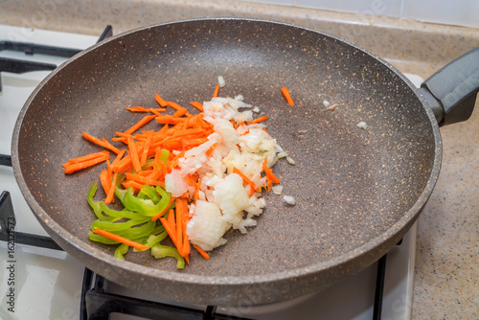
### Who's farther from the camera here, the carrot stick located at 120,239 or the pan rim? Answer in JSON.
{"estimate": "carrot stick"}

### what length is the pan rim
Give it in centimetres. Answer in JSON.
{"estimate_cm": 25.4}

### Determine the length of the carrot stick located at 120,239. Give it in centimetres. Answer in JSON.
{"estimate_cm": 4.0}

